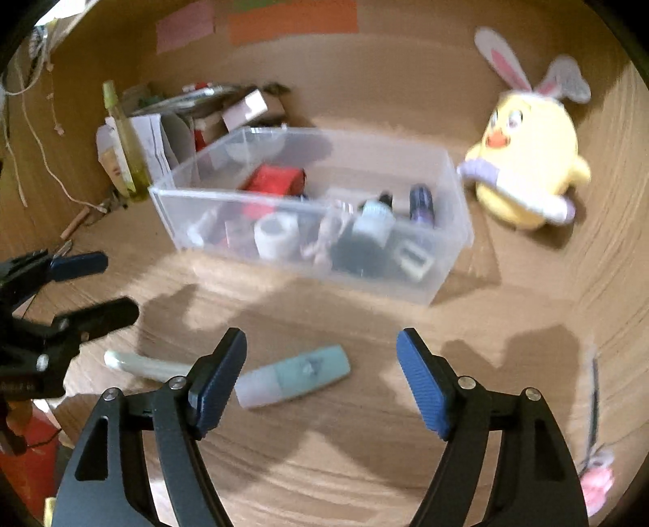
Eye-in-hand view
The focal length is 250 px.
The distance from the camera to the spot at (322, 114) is 34.5 cm.
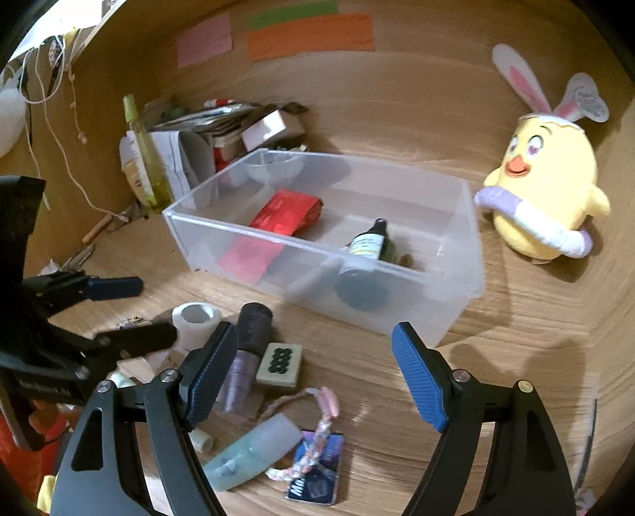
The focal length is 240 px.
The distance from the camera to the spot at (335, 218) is 29.7 cm.
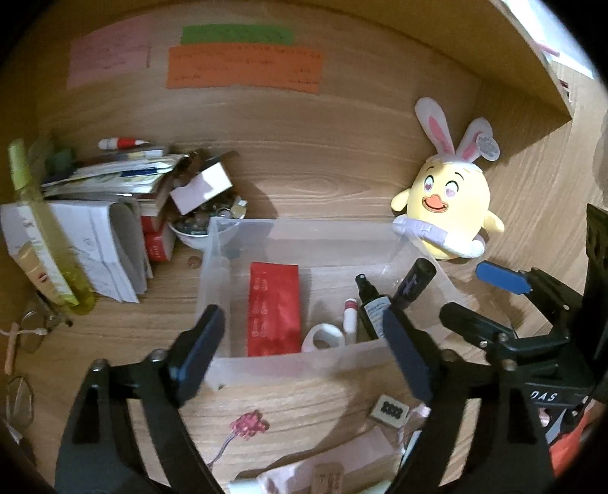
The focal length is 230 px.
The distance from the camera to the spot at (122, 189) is 16.8 cm.
